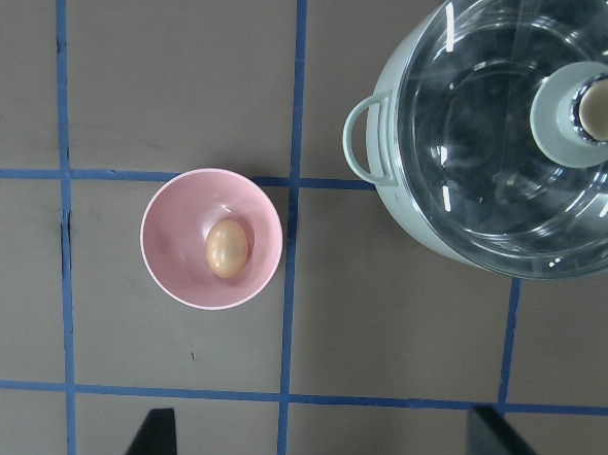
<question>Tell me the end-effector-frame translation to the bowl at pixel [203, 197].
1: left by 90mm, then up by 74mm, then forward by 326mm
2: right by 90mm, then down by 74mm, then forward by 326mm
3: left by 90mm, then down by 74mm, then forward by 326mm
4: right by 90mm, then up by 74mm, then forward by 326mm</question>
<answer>1</answer>
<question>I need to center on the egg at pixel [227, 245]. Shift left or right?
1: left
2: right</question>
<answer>1</answer>
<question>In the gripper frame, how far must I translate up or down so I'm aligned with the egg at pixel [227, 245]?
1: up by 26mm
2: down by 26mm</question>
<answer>1</answer>
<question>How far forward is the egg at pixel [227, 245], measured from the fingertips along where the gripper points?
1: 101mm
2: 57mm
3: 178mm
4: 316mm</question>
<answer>4</answer>
